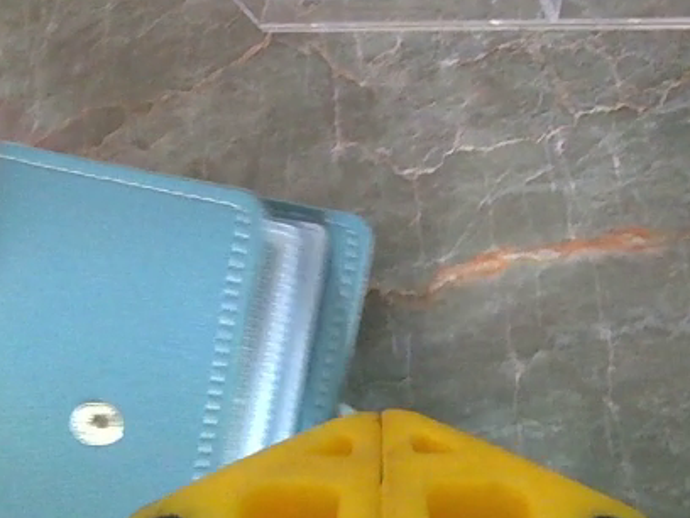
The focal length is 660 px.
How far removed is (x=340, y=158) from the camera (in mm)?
187

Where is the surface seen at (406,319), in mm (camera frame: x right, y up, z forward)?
(16, -15, 168)

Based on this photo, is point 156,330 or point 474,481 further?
point 156,330

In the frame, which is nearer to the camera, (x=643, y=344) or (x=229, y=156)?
(x=643, y=344)

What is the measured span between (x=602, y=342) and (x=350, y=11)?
0.390 ft

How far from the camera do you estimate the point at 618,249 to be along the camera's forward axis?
0.471ft

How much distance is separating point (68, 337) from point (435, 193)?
0.091m

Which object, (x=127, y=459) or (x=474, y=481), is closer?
(x=474, y=481)

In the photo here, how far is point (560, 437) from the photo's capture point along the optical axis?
0.144 m

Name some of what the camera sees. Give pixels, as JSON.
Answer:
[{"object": "stacked clear pockets", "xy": [281, 320]}]

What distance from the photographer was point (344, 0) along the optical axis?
19.6cm

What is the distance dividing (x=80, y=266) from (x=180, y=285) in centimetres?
2.1

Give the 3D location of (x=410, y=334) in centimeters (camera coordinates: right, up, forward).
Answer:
(1.6, -1.9, 16.7)

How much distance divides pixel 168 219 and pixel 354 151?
0.070 m

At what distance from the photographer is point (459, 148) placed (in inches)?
6.63

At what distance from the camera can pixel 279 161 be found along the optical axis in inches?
7.84

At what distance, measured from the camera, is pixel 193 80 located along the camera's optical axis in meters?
0.226

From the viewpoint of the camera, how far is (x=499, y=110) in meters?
0.164
